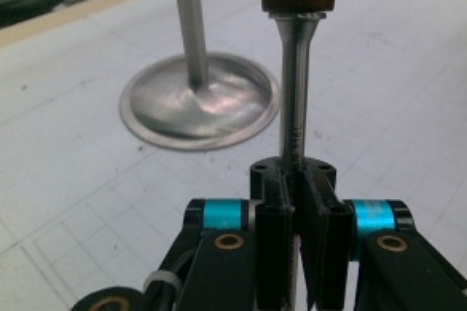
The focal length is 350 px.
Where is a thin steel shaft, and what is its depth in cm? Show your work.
Pixel: (297, 24)
Edge pixels: (298, 13), (298, 168)
Span in pixels = 168 - 13 = 155 px
Real span ≈ 3.9 cm
Depth = focal length · real span / span in pixels = 350 · 3.9 / 155 = 8.8 cm
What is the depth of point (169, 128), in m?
0.29
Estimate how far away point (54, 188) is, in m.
0.25
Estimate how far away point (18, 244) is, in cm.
22.2
